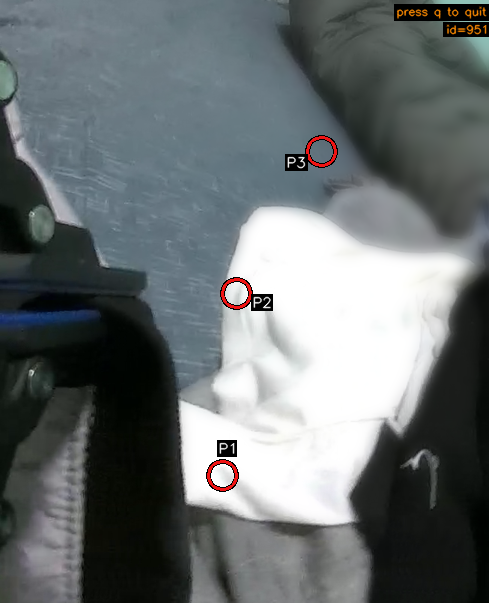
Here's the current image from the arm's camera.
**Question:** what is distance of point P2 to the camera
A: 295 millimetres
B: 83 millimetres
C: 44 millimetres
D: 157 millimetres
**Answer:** A

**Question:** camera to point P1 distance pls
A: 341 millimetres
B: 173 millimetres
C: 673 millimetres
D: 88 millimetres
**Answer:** B

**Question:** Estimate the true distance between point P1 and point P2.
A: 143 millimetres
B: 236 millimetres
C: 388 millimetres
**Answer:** A

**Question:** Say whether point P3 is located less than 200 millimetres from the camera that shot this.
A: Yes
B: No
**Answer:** B

